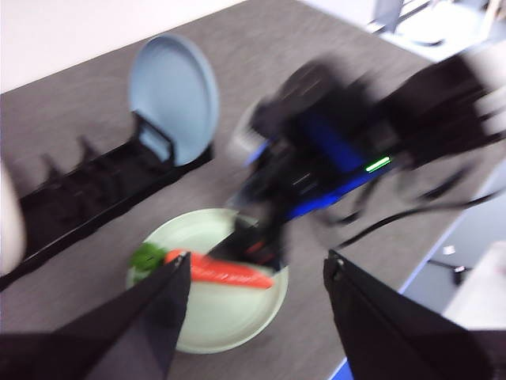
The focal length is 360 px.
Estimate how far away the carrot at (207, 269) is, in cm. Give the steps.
True span ≈ 14.4 cm
Edge pixels: (165, 258), (270, 287)
Apparent span = √((270 − 165)² + (287 − 258)²) = 109 px
Distance = focal length × true span ÷ apparent span = 360 × 14.4 ÷ 109 = 47.6 cm
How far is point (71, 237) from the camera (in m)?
0.508
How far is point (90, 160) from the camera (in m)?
0.581
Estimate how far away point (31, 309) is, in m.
0.453
